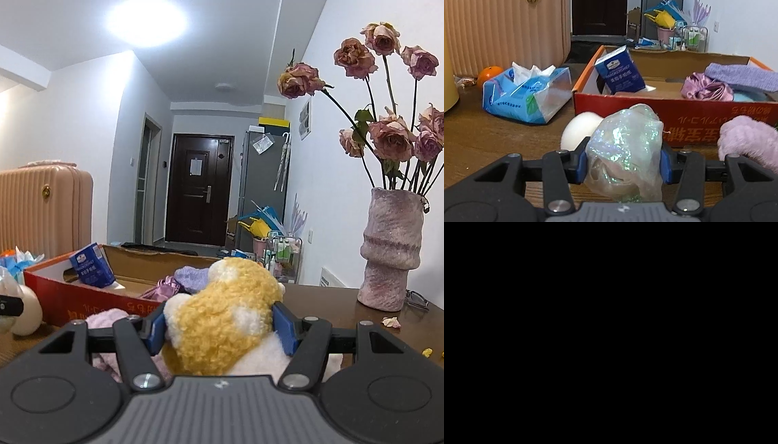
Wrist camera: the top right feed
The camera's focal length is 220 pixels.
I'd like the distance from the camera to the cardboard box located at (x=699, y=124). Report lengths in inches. 9.5 in
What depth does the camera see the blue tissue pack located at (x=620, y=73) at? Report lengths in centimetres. 34.0 cm
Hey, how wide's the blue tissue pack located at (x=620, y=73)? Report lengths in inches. 2.2 in
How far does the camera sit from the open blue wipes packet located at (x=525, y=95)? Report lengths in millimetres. 298 mm
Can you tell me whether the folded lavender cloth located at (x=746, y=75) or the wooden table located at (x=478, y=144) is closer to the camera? the wooden table
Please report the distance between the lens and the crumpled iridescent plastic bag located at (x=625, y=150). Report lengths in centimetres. 11.5 cm
